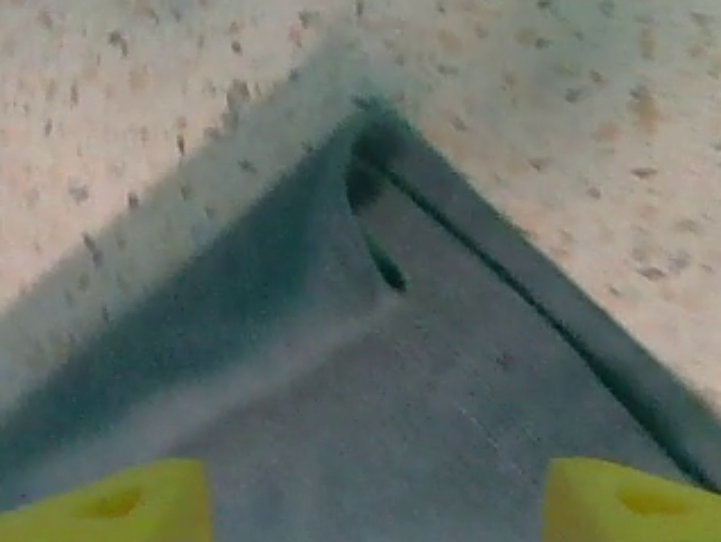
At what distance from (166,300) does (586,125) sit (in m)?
0.075

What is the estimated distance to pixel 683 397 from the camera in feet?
0.438

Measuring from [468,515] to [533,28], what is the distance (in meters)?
0.081

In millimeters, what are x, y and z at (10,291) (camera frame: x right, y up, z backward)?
(-62, -3, -159)

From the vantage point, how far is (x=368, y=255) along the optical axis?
135 mm

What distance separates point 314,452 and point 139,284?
0.041 meters

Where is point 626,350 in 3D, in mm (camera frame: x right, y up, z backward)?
(39, -11, -133)

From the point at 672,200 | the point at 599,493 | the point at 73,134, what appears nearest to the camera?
the point at 599,493

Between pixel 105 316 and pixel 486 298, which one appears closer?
pixel 486 298

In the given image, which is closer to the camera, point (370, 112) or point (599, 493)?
point (599, 493)

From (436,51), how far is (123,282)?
6.7 cm

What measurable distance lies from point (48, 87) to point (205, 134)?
1.08 inches

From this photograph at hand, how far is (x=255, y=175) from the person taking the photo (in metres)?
0.137

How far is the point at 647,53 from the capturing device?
0.115m

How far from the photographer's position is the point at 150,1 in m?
0.130

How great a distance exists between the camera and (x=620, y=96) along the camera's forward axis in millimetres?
118

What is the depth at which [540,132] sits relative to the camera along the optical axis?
0.404 feet

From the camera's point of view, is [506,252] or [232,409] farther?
[232,409]

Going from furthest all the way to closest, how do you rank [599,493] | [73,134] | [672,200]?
[73,134] > [672,200] > [599,493]

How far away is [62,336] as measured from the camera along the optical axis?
0.160m

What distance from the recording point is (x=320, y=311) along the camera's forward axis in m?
0.141

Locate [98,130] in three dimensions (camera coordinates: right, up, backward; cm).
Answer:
(-4.2, 2.3, -14.1)

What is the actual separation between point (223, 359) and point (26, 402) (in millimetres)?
46
